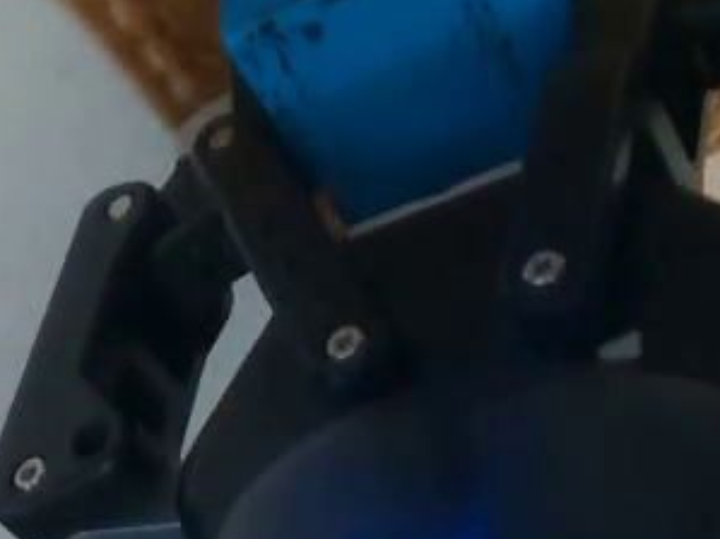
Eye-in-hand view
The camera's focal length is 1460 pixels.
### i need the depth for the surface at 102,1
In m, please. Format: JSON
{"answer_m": 0.289}

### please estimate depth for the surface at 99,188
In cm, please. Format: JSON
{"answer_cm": 41.3}

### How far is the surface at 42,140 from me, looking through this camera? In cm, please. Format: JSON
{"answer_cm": 39.9}

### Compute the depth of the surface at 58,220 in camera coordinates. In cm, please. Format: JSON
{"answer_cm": 42.1}

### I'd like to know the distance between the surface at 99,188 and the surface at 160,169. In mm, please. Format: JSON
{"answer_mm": 19}

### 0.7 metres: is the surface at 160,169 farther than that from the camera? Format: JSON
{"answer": false}

